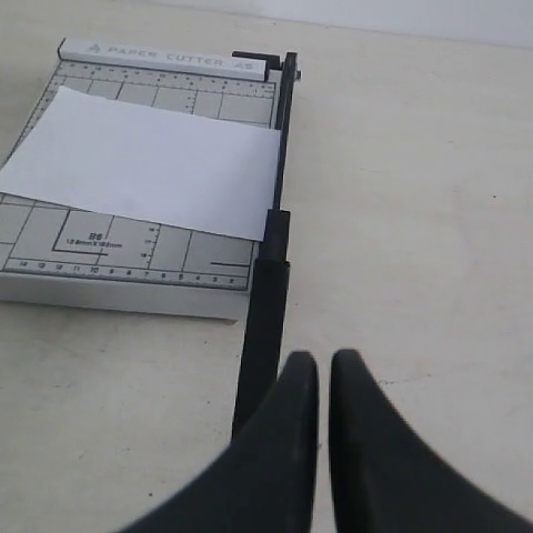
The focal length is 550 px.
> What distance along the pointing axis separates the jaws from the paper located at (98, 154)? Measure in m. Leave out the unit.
0.282
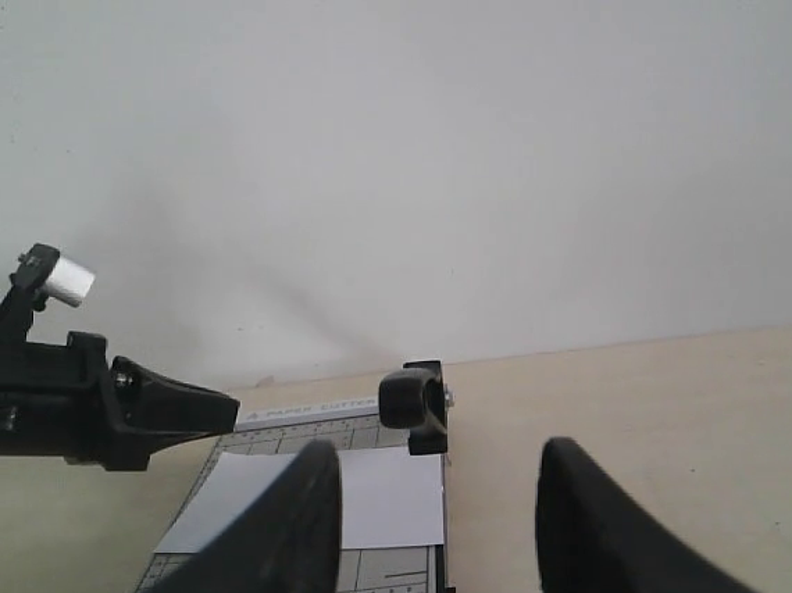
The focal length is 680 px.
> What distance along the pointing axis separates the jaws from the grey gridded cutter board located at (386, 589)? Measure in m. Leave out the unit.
0.198
